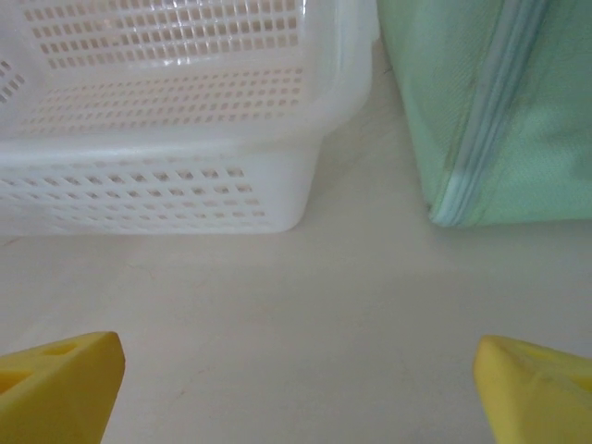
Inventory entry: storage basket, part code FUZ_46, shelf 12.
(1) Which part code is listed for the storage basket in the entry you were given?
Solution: FUZ_46
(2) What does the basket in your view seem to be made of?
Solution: White plastic
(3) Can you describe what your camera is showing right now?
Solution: I see a white basket with a grid of holes and a pale green fabric item on a light surface, with my two yellow gripper fingers at the bottom corners.
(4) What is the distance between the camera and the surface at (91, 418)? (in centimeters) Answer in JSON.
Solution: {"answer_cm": 8.2}
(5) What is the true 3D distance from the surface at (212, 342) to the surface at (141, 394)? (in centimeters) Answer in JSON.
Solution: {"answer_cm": 4.0}
